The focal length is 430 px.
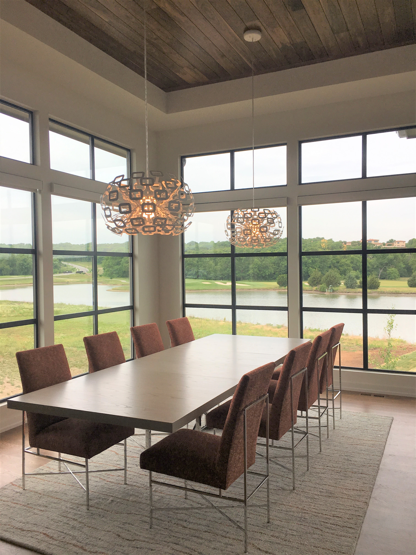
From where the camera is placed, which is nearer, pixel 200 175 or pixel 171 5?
pixel 171 5

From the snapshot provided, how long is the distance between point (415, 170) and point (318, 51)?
1866 millimetres

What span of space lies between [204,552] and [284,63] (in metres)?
5.19

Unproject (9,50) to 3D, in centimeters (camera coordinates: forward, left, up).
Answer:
(416, 193, 221)

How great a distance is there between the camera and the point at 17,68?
4438mm

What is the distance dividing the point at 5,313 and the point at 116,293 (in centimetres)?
189

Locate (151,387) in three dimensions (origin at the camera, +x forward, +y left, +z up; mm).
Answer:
(2877, 382, -742)

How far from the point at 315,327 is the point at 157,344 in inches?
97.6

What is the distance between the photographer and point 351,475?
3.27m

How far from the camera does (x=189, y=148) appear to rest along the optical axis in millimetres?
6621

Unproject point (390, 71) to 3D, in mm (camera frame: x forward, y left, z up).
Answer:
(4848, -2071, 2342)

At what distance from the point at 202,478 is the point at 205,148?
515cm

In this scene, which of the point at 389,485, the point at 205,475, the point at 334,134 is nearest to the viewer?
the point at 205,475

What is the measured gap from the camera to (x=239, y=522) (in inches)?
105

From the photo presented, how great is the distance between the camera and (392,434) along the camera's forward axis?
405 cm

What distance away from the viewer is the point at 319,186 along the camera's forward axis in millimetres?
5762

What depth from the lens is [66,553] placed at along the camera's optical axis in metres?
2.36

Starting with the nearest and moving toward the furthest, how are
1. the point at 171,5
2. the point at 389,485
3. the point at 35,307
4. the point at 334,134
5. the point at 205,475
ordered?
the point at 205,475 → the point at 389,485 → the point at 171,5 → the point at 35,307 → the point at 334,134

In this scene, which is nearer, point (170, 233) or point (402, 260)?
point (170, 233)

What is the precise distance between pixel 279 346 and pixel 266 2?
328cm

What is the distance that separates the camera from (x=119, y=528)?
102 inches

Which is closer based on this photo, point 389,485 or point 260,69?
point 389,485

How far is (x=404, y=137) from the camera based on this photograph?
539cm
